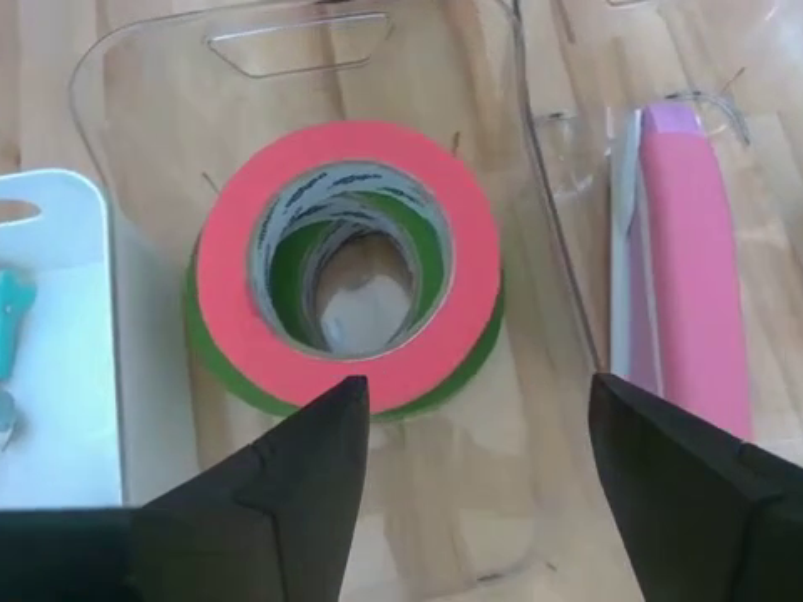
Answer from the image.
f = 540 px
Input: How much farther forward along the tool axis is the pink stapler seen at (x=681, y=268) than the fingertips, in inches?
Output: 4.9 in
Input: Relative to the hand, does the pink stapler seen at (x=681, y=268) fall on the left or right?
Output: right
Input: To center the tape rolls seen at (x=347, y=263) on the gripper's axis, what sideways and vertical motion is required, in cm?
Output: 5.6 cm left / 2.5 cm down
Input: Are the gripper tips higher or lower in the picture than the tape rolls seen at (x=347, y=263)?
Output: lower
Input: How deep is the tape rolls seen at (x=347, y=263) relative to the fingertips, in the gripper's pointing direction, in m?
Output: 0.184 m
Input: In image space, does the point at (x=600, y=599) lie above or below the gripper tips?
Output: below
